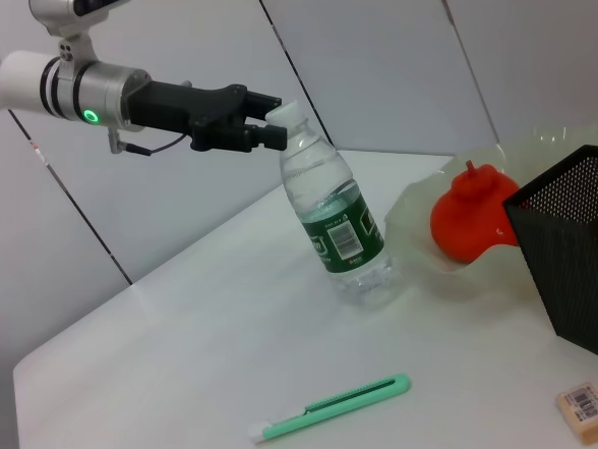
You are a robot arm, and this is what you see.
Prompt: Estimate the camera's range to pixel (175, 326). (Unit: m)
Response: 0.741 m.

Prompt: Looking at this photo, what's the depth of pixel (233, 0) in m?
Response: 0.958 m.

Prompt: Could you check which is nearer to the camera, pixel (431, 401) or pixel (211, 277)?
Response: Pixel (431, 401).

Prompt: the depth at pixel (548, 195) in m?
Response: 0.396 m.

